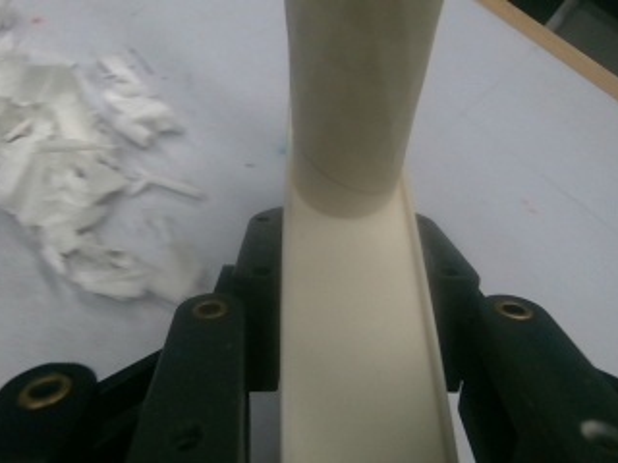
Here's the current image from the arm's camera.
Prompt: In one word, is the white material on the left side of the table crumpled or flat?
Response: Crumpled

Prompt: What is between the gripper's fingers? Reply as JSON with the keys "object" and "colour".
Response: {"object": "flat strip with a rounded column", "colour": "cream"}

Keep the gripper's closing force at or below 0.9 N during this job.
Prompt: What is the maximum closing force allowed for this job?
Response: The maximum closing force allowed is 0.9 N.

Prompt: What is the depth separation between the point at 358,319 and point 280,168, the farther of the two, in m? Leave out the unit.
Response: 0.121

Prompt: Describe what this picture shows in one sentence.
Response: A dark gripper is around a cream object with a flat strip and a rounded column, above a pale table with white scraps on the left.

